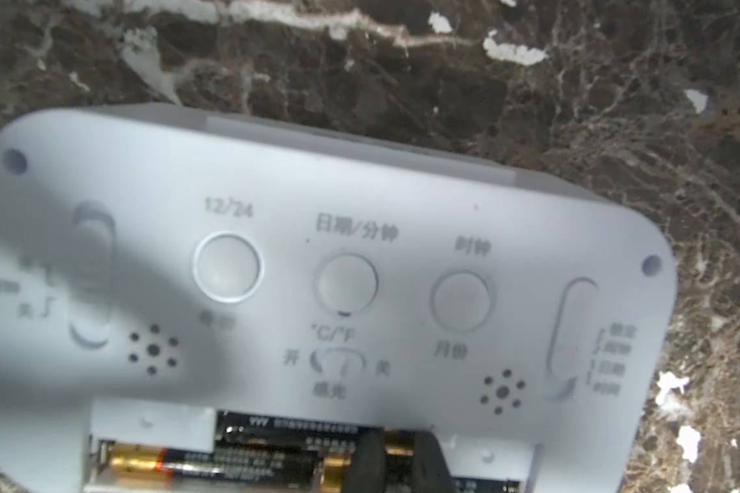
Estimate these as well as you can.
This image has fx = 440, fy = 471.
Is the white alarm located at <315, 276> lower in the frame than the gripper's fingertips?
no
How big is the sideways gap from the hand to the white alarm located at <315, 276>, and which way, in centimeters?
left 1.5 cm
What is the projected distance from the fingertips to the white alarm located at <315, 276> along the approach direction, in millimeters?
5 mm
